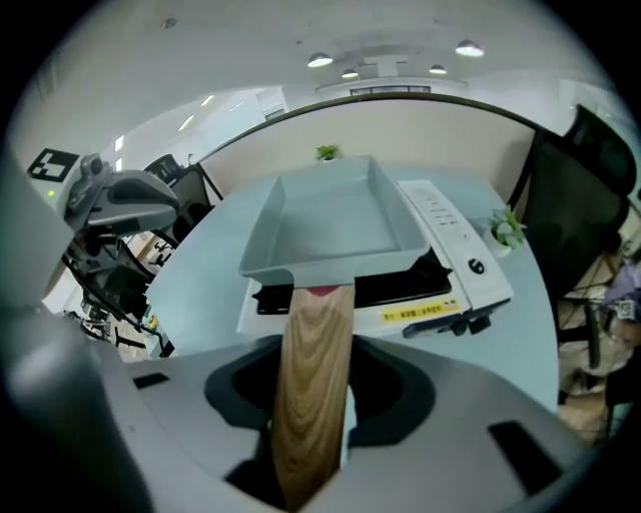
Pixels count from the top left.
The spot at pixel (x=431, y=227) or the spot at pixel (x=337, y=231), farther from camera?
A: the spot at pixel (x=337, y=231)
B: the spot at pixel (x=431, y=227)

B: the spot at pixel (x=431, y=227)

How far off is the spot at pixel (x=342, y=175) from whoever took this picture?
A: 19.7 cm
B: 35.3 cm

A: 19.7 cm

From the camera, how far is the spot at pixel (x=243, y=241)?
A: 40.4 cm
B: 332.3 cm
C: 164.6 cm
D: 81.6 cm

A: 40.4 cm

